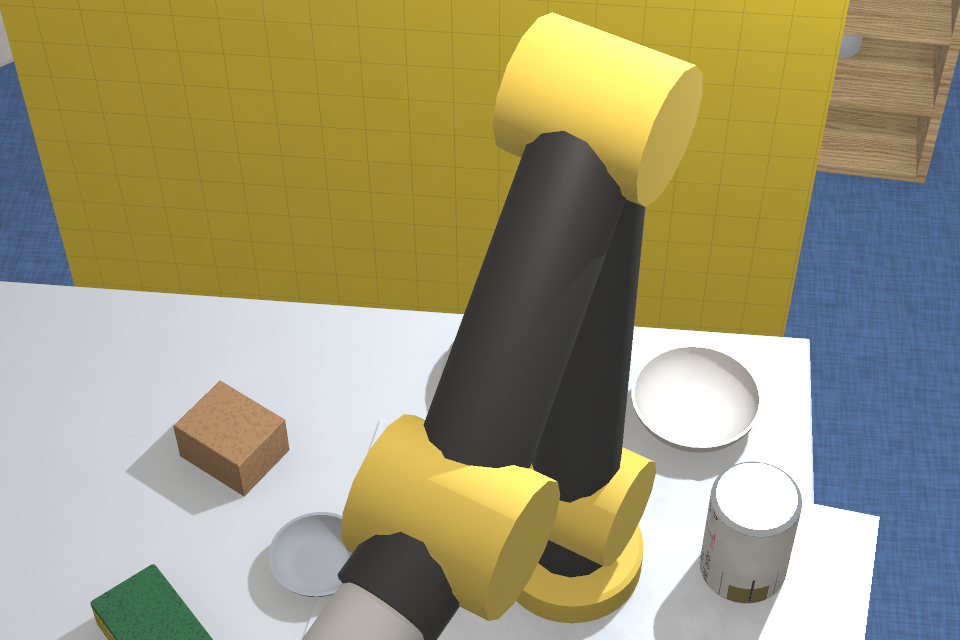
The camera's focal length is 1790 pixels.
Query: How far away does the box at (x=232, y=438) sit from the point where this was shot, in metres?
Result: 1.58 meters
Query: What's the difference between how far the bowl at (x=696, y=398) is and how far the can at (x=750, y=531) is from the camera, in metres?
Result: 0.22 meters
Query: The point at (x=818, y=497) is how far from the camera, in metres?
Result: 2.56 meters
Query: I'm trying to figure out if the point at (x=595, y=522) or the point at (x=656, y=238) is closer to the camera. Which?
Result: The point at (x=595, y=522)
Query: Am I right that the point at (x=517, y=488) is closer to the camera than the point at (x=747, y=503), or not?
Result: Yes
